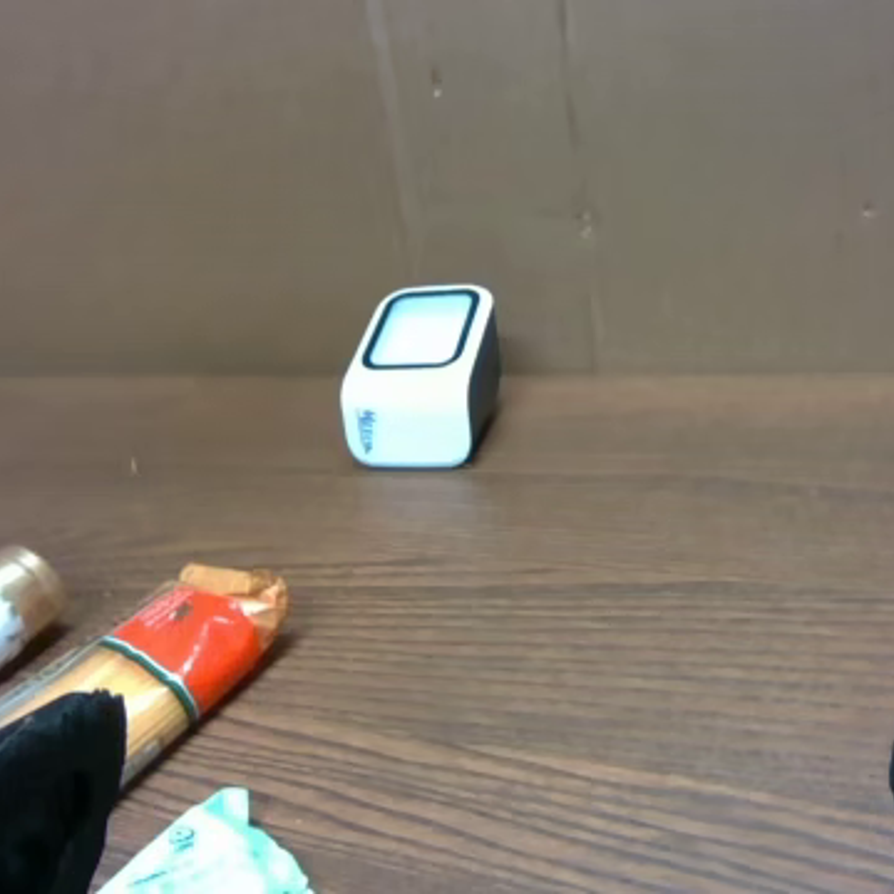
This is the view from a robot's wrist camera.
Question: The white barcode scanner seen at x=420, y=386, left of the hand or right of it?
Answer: left

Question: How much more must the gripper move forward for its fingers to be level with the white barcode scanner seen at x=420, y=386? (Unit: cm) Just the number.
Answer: 41.6

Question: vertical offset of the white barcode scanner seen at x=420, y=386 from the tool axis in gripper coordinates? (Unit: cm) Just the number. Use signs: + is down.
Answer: 11.1

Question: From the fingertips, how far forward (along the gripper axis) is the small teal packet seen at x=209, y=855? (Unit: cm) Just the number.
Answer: 11.1

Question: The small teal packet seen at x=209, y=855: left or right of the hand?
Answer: left

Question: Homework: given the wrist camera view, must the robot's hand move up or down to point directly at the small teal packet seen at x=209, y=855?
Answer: down

